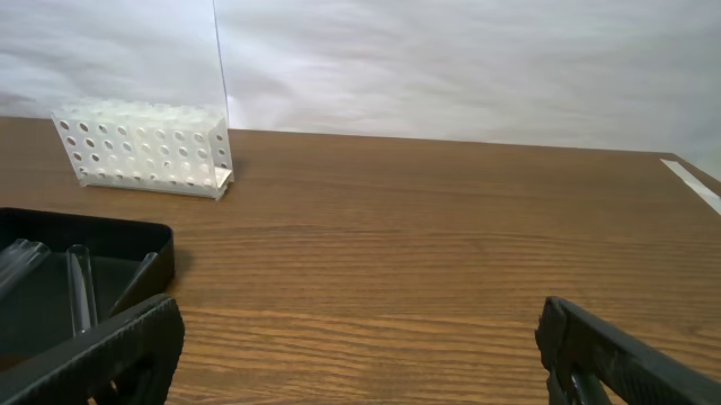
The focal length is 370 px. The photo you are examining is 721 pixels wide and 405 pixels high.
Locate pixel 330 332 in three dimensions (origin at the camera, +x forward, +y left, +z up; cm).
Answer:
(29.5, 2.3, -10.1)

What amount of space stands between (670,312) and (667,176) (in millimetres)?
338

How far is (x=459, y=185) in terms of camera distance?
50.7cm

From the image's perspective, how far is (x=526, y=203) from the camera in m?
0.477

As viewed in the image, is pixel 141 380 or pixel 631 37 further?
pixel 631 37

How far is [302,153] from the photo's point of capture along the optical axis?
562 mm

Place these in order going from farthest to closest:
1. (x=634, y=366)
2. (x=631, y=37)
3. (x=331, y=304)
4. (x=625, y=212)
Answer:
(x=631, y=37) > (x=625, y=212) > (x=331, y=304) > (x=634, y=366)

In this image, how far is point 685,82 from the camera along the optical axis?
570 millimetres

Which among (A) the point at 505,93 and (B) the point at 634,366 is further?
(A) the point at 505,93

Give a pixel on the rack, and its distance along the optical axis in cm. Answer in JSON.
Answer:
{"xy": [143, 149], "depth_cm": 43.3}

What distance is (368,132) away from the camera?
625 mm

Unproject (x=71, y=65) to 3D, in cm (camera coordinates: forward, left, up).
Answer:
(57.0, 44.7, 21.8)

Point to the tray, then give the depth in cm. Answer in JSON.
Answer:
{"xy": [101, 228], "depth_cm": 33.2}

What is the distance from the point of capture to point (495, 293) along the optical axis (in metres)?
0.340

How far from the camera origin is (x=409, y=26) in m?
0.530

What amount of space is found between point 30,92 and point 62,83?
0.060 m

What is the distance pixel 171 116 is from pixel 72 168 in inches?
7.34

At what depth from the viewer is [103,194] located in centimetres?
44.4

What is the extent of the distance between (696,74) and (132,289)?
2.595 ft
